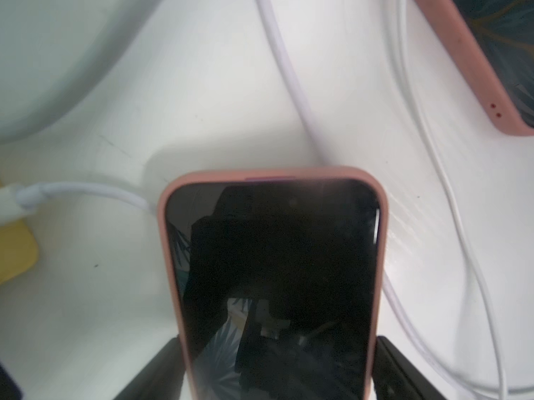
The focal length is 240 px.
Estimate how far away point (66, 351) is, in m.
0.104
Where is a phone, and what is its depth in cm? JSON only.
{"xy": [274, 239], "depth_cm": 7.6}
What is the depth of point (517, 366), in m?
0.130
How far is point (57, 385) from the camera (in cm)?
10.7
